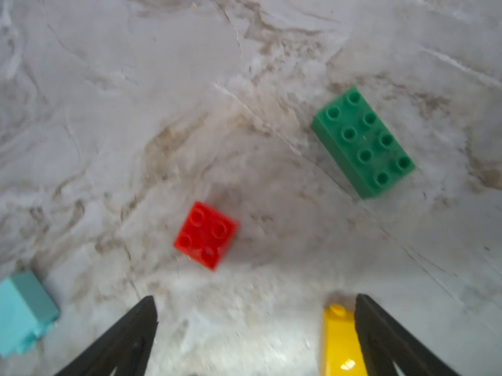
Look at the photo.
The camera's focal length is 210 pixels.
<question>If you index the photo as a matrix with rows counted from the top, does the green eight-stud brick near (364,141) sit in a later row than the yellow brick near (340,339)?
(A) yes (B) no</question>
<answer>(B) no</answer>
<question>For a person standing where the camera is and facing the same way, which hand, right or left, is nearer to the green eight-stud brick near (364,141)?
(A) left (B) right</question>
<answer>(B) right</answer>
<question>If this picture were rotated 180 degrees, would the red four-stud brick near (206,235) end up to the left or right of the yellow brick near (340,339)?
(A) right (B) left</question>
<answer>(A) right</answer>
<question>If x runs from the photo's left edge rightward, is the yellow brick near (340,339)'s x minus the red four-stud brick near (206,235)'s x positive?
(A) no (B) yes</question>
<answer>(B) yes</answer>
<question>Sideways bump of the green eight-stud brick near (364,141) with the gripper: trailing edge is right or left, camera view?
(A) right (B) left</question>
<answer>(B) left</answer>
